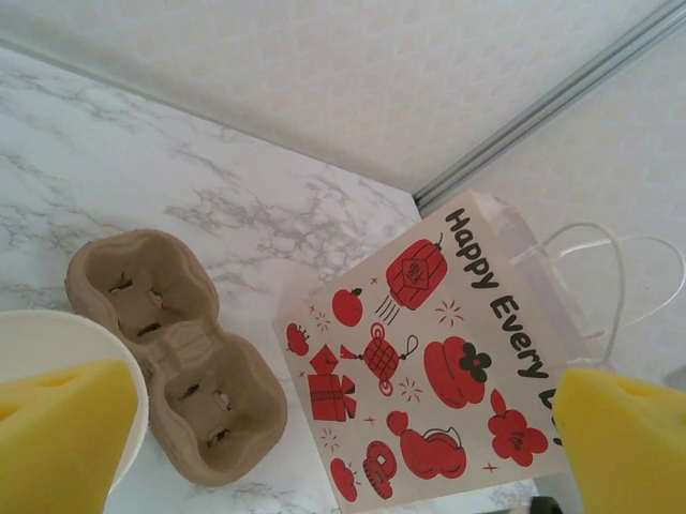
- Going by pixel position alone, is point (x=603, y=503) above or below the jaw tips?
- below
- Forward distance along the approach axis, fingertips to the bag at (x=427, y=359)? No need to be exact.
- 8 inches
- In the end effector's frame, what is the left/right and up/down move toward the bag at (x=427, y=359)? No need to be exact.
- 3 inches right, 7 inches down
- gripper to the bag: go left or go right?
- right
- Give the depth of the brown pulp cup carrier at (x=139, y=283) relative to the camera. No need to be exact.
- 15 inches
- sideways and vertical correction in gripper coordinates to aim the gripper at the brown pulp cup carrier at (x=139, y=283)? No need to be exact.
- 7 inches left, 5 inches down
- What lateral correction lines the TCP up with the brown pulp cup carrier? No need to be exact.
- 7 inches left
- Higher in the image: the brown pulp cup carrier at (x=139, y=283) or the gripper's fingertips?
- the brown pulp cup carrier at (x=139, y=283)
